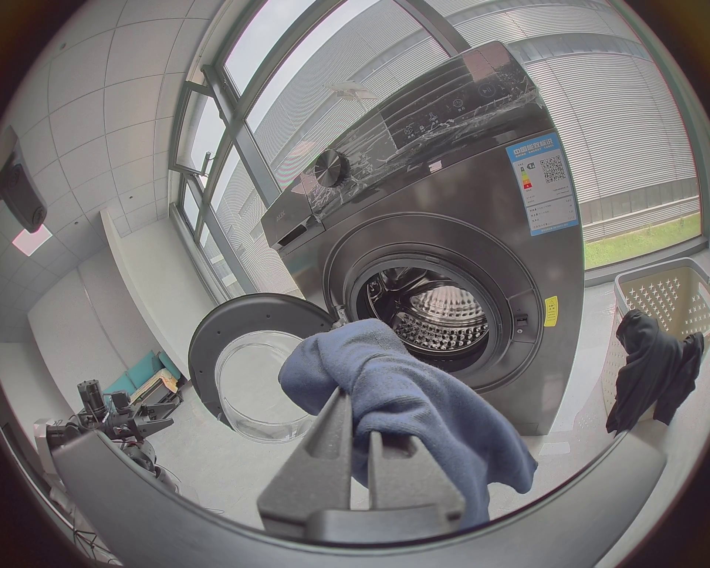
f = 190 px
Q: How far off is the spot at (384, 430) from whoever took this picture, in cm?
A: 6.0
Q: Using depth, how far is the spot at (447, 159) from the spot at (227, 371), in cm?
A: 59.0
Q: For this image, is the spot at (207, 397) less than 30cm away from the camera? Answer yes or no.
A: no
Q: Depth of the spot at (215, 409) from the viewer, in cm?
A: 39.4
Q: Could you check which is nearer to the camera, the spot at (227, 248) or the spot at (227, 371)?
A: spot at (227, 371)
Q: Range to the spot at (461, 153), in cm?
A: 17.9
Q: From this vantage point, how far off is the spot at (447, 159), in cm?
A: 19.2
